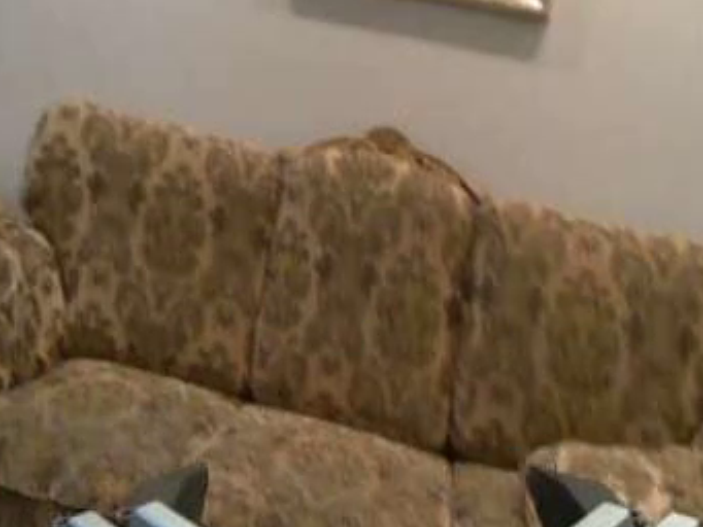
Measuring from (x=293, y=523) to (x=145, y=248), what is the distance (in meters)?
0.86

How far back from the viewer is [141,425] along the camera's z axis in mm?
1482

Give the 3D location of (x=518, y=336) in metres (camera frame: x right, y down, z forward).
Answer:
(0.428, 0.140, 1.734)

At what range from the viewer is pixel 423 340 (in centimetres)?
177.7

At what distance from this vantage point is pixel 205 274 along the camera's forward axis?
1834mm

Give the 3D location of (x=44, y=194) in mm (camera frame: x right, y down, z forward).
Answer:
(-878, -149, 1884)

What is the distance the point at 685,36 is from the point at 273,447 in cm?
147.7

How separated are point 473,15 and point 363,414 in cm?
96.5

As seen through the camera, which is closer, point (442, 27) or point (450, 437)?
point (450, 437)

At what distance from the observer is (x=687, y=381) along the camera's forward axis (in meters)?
1.69

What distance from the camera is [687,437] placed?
1.68 meters

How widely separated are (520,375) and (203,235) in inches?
35.23

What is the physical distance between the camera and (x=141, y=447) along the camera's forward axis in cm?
138.8

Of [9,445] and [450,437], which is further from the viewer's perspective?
[450,437]

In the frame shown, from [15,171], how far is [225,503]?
1438 millimetres

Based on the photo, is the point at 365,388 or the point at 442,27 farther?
the point at 442,27

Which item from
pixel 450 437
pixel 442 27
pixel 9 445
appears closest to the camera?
pixel 9 445

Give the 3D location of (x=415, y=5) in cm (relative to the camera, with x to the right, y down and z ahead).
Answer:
(19.4, -59.5, 205.4)

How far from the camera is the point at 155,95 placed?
216.0 cm

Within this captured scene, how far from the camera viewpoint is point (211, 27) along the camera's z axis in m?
2.13

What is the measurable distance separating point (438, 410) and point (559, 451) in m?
0.33

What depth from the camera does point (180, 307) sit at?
1.83 meters

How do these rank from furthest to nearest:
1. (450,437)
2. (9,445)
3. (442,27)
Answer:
(442,27) → (450,437) → (9,445)
